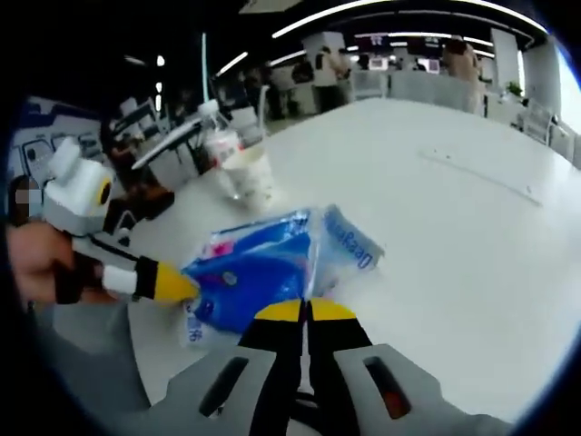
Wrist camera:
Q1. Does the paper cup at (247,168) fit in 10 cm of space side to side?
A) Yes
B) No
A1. A

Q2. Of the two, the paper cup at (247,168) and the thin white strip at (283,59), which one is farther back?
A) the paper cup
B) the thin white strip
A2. B

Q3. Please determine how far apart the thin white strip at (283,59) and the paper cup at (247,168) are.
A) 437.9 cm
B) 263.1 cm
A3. A

